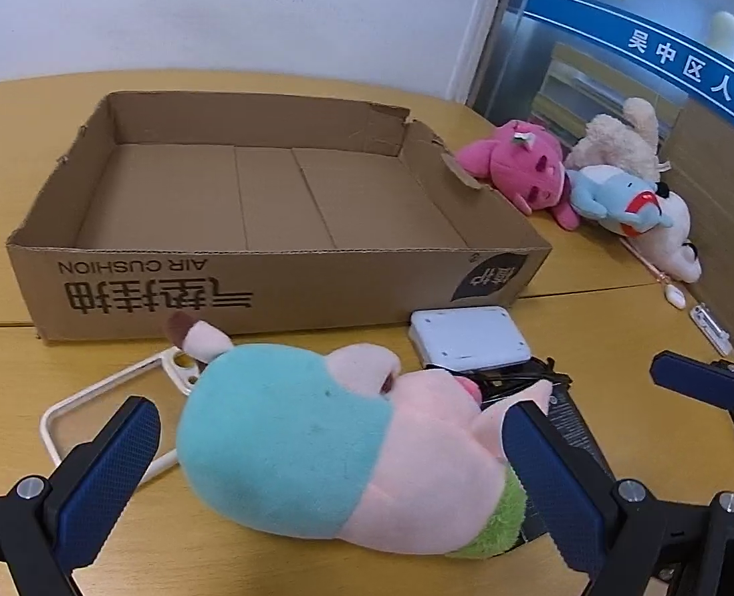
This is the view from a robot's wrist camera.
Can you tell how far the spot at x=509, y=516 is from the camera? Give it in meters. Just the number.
0.185
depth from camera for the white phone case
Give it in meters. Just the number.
0.223
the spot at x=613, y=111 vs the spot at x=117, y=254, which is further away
spot at x=613, y=111
